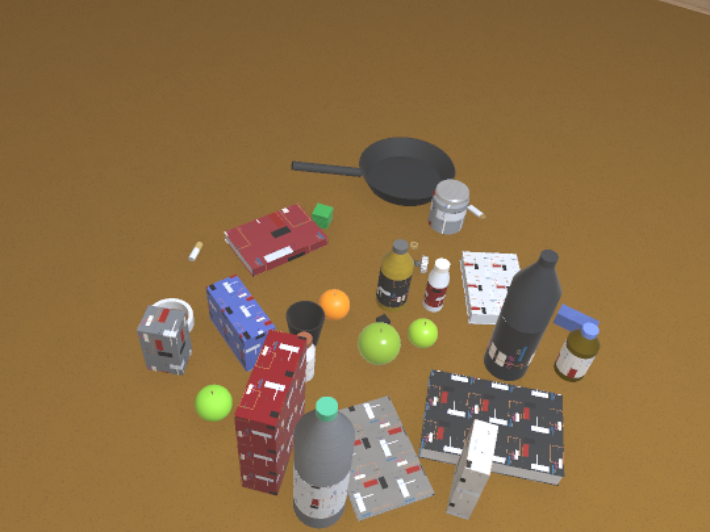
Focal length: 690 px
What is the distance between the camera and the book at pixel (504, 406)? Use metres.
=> 1.26
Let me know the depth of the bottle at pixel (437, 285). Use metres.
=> 1.39
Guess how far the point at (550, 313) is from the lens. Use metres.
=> 1.20
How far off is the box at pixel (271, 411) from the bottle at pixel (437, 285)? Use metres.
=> 0.52
